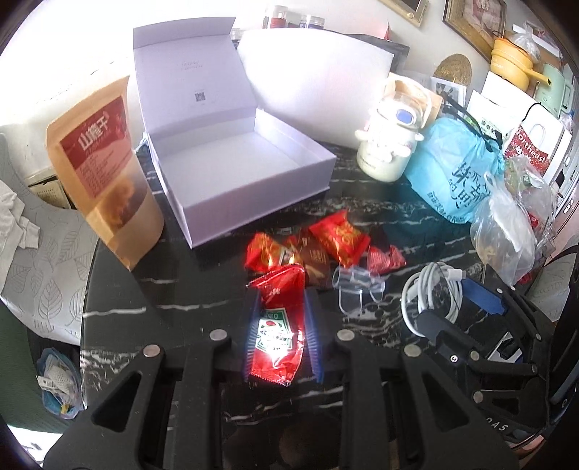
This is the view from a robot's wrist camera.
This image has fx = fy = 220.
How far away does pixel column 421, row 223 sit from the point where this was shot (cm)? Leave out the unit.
32.1
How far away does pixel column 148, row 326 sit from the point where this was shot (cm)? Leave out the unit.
17.3
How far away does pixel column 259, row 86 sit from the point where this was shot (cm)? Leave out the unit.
38.9
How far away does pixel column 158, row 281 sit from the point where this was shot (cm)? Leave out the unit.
20.5
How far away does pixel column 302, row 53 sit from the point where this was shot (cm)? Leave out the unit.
33.1
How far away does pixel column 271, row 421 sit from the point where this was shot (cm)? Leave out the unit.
13.6
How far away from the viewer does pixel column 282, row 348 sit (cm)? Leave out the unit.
10.9
